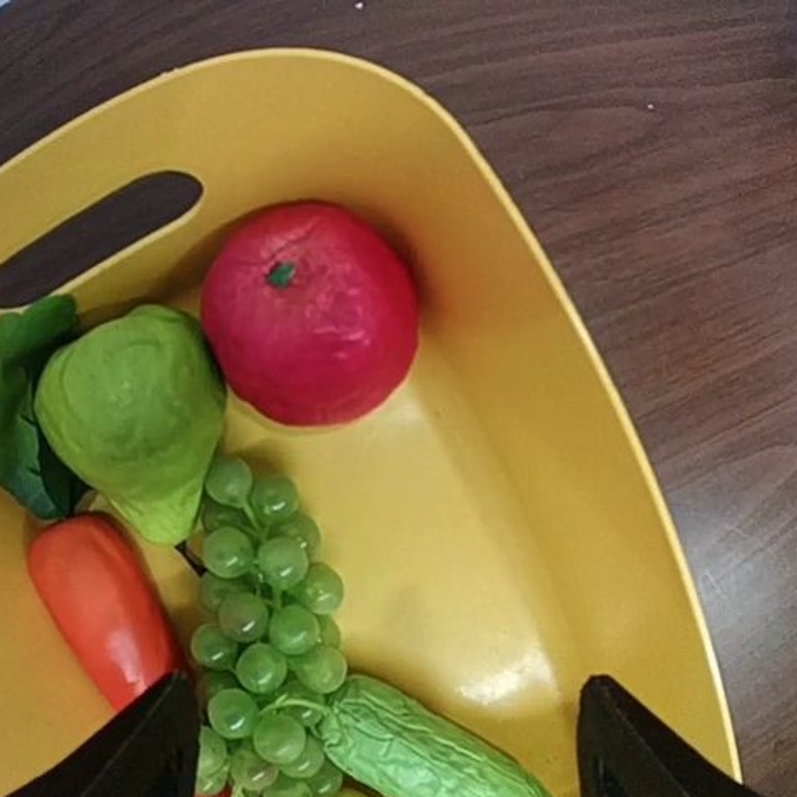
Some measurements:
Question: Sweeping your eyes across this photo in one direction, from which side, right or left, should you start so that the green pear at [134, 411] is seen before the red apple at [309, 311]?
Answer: Left.

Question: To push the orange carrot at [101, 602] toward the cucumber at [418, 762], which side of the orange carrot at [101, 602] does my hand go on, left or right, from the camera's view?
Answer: Left.

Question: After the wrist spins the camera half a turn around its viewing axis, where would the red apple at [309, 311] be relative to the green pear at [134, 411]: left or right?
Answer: Left.

